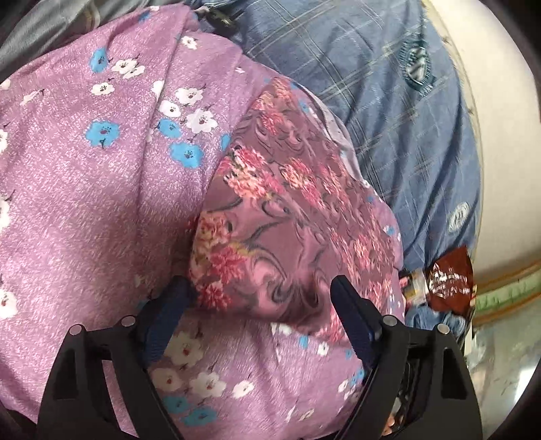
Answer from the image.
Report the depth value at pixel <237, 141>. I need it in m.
0.145 meters
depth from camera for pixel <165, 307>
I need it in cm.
7.1 centimeters
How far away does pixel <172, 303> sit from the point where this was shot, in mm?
76 millimeters
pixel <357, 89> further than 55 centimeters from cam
Nope
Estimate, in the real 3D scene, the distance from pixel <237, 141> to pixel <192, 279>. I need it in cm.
10.1 centimeters
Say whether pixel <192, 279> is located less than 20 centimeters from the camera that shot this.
Yep
